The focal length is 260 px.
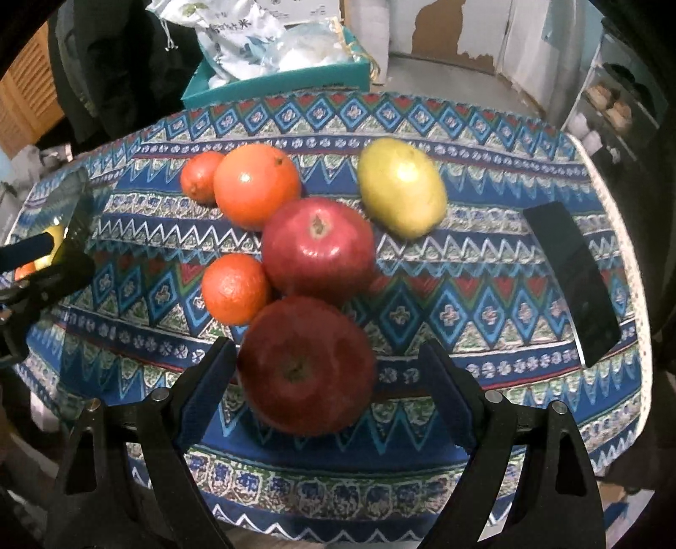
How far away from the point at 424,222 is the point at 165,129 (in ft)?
1.028

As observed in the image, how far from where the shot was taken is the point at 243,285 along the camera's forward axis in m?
0.145

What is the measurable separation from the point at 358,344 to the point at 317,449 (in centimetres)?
7.4

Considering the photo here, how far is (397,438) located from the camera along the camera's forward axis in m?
0.127

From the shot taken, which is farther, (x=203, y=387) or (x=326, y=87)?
(x=326, y=87)

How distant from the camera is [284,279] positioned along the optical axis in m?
0.142

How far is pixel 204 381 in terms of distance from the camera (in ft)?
0.264

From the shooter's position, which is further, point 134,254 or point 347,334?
point 134,254

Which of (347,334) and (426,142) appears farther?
(426,142)

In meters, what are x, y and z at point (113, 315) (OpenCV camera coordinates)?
(-0.180, 0.035, 0.163)

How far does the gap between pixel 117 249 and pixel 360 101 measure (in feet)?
0.946

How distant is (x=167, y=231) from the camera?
0.661 ft

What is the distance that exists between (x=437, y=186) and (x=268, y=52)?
0.456 metres

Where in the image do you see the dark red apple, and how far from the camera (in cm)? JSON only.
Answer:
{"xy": [306, 365], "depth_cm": 10.5}

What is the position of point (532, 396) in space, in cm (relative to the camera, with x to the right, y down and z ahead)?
(14.9, 8.9, 12.9)

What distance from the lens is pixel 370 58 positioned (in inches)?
13.41

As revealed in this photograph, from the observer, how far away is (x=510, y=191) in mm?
205

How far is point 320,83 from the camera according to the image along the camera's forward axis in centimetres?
36.9
